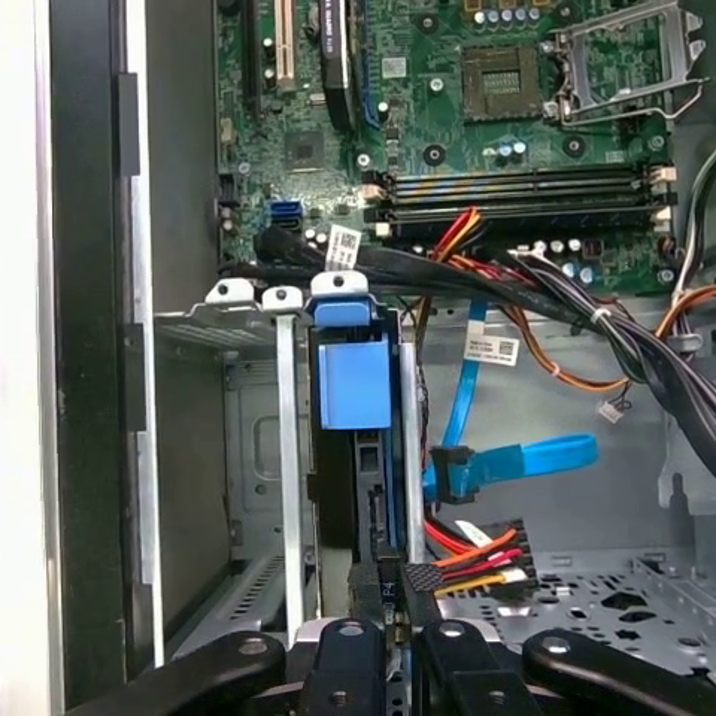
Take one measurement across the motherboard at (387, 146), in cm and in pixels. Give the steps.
Physical size ≈ 24.4 cm
Edge pixels: (220, 146), (669, 146)
Size in the image = 669 − 220 = 449 px
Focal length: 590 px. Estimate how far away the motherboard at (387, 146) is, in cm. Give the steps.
Depth = focal length × physical size ÷ size in the image = 590 × 24.4 ÷ 449 = 32.1 cm
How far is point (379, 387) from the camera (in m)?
0.18
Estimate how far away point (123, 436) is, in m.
0.17
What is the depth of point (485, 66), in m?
0.32
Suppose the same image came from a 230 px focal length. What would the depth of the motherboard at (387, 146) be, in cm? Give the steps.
Depth = focal length × physical size ÷ size in the image = 230 × 24.4 ÷ 449 = 12.5 cm
